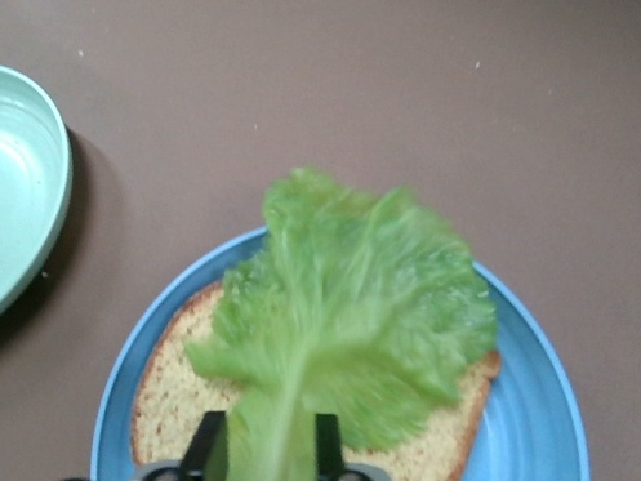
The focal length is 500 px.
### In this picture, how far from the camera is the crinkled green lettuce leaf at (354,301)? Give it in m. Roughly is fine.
0.20 m.

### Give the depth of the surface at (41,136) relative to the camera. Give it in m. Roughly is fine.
0.29 m.

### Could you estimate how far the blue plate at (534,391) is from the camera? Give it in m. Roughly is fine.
0.20 m.

